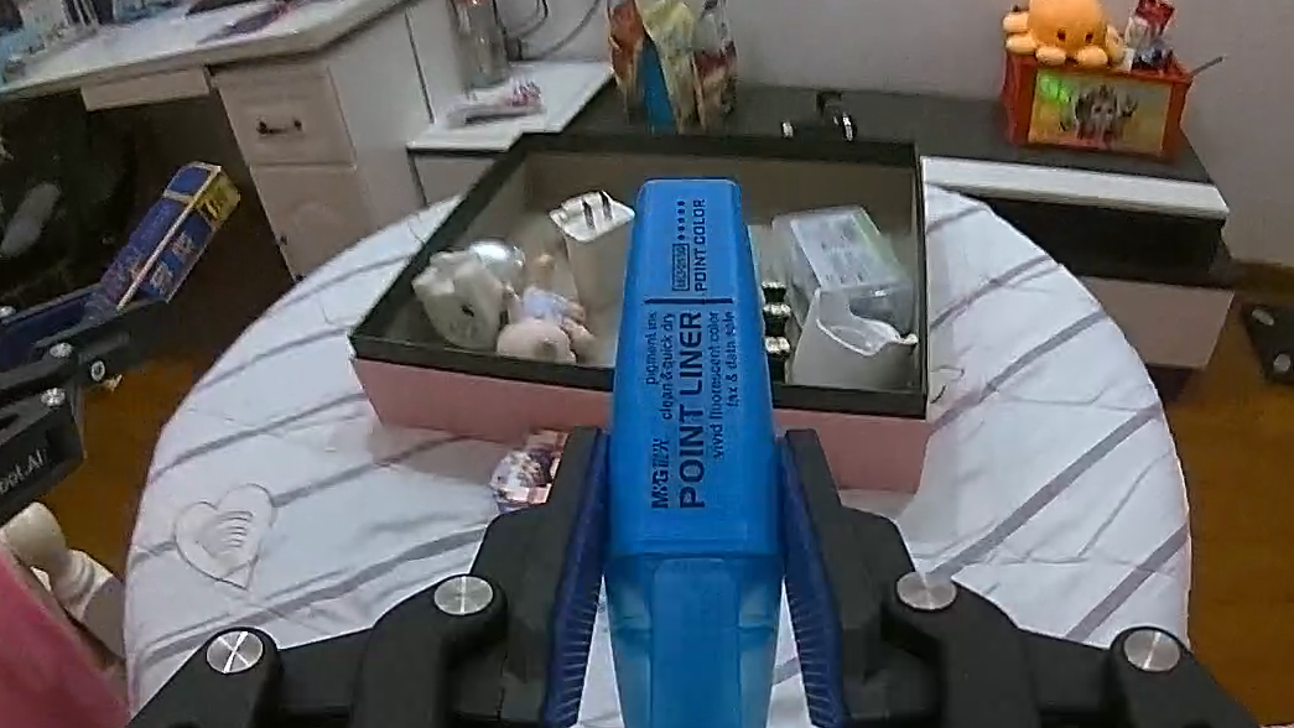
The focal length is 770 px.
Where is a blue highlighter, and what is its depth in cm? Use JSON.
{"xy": [691, 455], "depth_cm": 10.5}
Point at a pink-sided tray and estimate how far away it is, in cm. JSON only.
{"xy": [481, 405], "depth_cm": 35.3}
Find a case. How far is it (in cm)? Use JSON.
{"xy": [177, 244], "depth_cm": 20.0}
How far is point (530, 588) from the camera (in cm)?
7.9
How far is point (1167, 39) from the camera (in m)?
1.229
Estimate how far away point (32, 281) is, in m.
1.366
